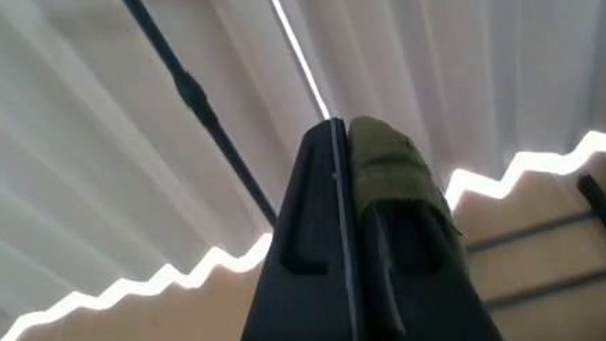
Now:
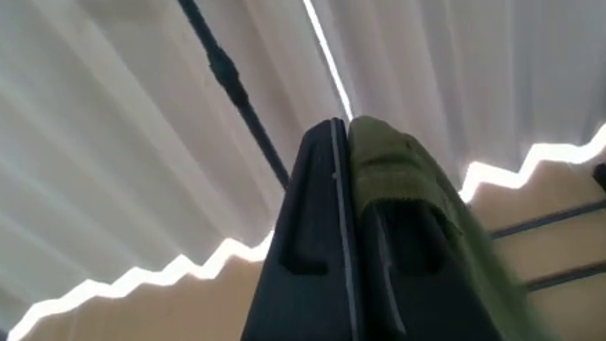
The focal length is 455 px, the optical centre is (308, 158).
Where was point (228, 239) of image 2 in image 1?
[213, 248]
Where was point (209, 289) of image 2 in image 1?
[194, 298]
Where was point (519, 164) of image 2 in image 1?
[502, 174]
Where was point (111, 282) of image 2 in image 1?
[97, 294]
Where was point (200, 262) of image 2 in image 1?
[186, 272]
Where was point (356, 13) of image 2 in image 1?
[333, 27]
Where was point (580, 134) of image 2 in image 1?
[564, 143]
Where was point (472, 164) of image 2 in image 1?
[456, 173]
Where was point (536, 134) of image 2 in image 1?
[520, 142]
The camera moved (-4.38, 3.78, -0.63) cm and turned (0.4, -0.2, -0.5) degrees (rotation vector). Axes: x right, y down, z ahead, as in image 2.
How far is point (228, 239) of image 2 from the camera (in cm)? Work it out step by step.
Match in image 1: (213, 248)
Lens distortion: small
With the camera's turn undone = (213, 248) rotated by (-0.4, 0.2, 0.5) degrees = (214, 250)
Shift in x = 214 − 228 = -14 px
Pixels from centre = 214 − 308 = -94 px
Depth = (focal length × move right − pixels from centre × move ahead) ÷ shift = (455 × (-4.38) − (-94) × (-0.63)) ÷ (-14) = (-1992.9 − 59.22) ÷ (-14) = -2052.12 ÷ (-14) = 146.6 cm
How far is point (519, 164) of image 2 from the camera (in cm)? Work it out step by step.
Match in image 1: (502, 174)
Lens distortion: small
With the camera's turn undone = (502, 174) rotated by (-0.4, 0.2, 0.5) degrees = (504, 179)
Shift in x = 504 − 519 = -15 px
Pixels from centre = 504 − 308 = 196 px
Depth = (focal length × move right − pixels from centre × move ahead) ÷ shift = (455 × (-4.38) − 196 × (-0.63)) ÷ (-15) = (-1992.9 − (-123.48)) ÷ (-15) = -1869.42 ÷ (-15) = 124.6 cm
